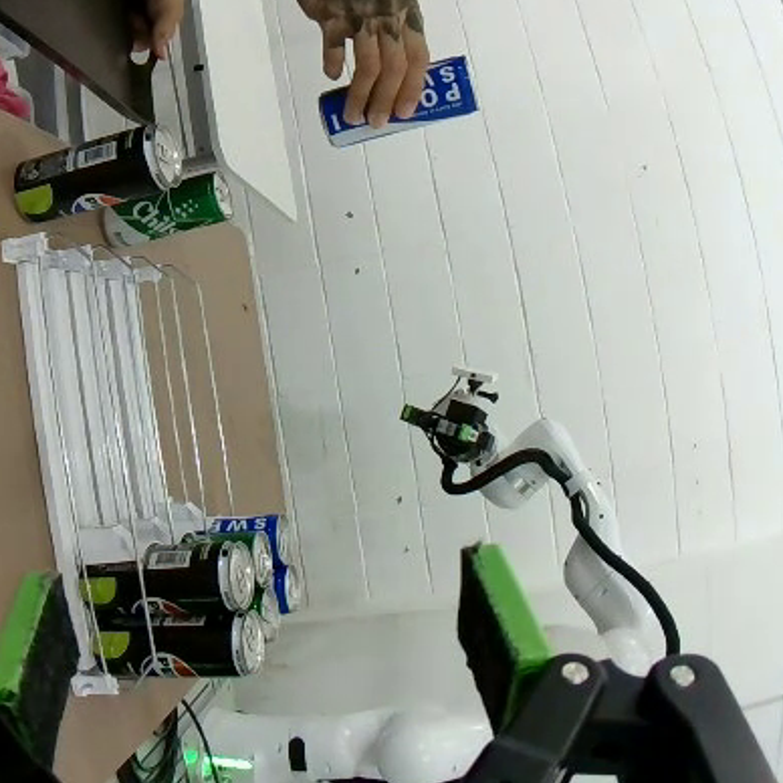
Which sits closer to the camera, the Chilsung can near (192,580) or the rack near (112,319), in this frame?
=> The Chilsung can
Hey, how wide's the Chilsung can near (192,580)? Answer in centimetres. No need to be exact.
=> 6 cm
